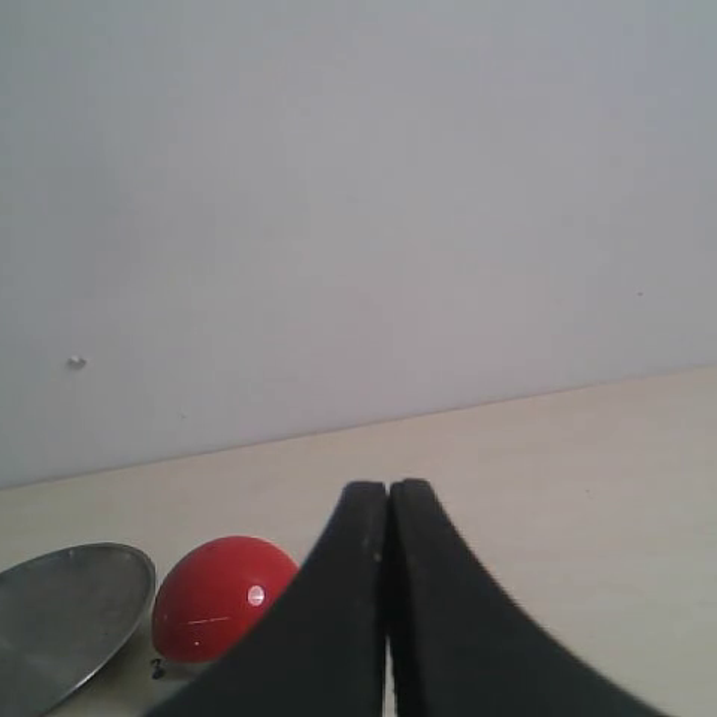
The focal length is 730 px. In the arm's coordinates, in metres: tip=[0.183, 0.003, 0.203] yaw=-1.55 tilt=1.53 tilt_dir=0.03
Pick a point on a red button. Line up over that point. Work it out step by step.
Red button: at (227, 581)
Where the gripper would land: below the picture
Error right in the picture ~ -0.131 m
Error up in the picture ~ 0.231 m
Picture right, in the arm's axes = (cos(yaw), sin(yaw)) = (cos(-1.55), sin(-1.55)) = (0.021, -1.000)
Picture up, in the arm's axes = (-sin(yaw), cos(yaw)) = (1.000, 0.021)
Move = error right * picture right + error up * picture up = -0.131 * (0.021, -1.000) + 0.231 * (1.000, 0.021) = (0.228, 0.136) m
New position = tip + move = (0.183, 0.003) + (0.228, 0.136) = (0.411, 0.139) m
Distance to move = sqrt(0.228**2 + 0.136**2) = 0.265 m
Already lined up (within 0.02 m)? 0.265 >= 0.02, so no
